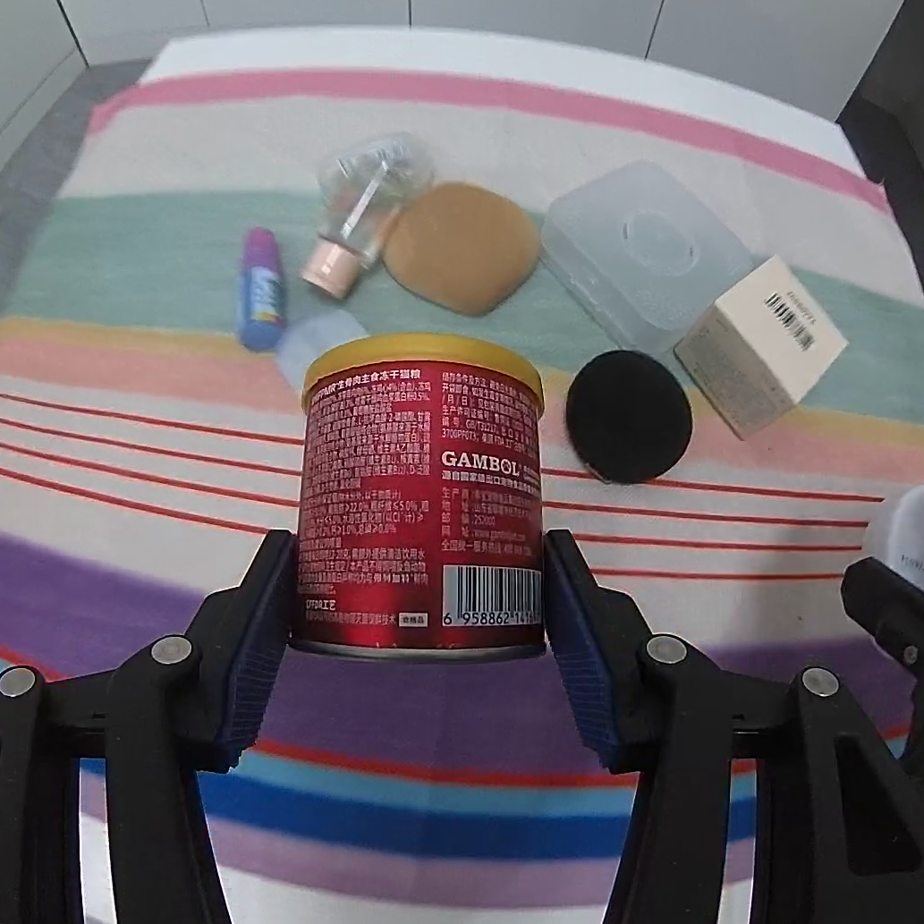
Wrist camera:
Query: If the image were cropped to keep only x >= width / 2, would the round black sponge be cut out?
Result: no
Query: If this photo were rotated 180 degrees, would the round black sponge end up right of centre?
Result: no
